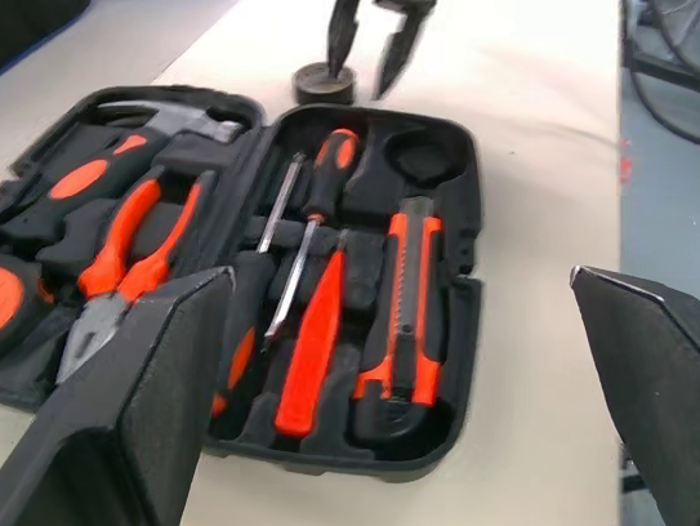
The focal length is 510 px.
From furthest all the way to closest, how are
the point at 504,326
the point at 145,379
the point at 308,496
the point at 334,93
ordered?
the point at 334,93 > the point at 504,326 > the point at 308,496 > the point at 145,379

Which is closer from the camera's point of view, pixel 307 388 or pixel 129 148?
pixel 307 388

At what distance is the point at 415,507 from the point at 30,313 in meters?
0.20

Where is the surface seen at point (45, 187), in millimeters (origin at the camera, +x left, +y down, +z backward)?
(186, -46, -314)

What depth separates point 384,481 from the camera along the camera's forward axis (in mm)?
229

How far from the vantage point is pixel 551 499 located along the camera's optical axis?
22.3 cm

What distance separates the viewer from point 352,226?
1.027 ft

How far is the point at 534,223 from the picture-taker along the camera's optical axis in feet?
1.09

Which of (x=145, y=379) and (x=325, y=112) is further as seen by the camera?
(x=325, y=112)

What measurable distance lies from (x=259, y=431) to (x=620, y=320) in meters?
0.17

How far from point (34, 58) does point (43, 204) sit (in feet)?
0.86

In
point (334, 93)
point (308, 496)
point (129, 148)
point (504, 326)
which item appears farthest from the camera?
point (334, 93)

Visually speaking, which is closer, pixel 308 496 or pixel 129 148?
pixel 308 496

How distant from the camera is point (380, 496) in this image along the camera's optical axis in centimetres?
22.6

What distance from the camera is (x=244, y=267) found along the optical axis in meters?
0.27

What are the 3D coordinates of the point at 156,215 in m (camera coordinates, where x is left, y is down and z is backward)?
(0.115, -0.028, -0.306)

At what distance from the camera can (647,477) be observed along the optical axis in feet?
0.25

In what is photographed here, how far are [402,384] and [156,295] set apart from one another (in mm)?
171

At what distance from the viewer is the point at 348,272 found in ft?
0.90

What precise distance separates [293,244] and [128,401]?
0.745 ft

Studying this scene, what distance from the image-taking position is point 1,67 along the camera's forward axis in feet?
1.49

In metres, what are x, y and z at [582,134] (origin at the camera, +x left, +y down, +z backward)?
(-0.184, -0.102, -0.396)
